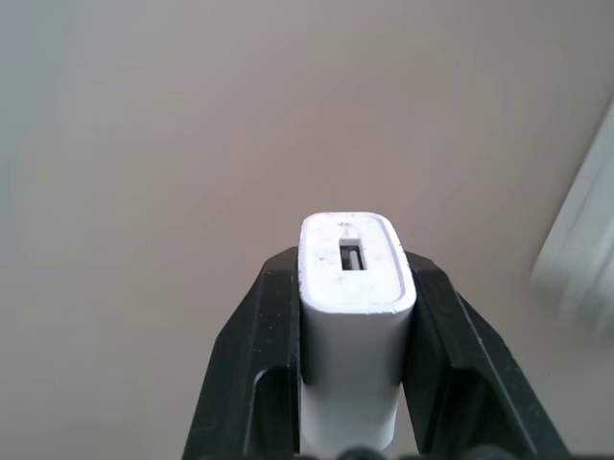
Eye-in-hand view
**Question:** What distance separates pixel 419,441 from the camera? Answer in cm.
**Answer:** 7.0 cm

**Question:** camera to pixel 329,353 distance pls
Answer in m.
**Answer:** 0.073 m

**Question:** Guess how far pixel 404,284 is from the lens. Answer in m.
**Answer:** 0.073 m

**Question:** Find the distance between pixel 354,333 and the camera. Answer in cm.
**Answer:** 7.0 cm

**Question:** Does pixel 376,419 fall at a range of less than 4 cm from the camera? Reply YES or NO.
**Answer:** NO

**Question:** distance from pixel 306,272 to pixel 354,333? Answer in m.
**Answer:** 0.015 m

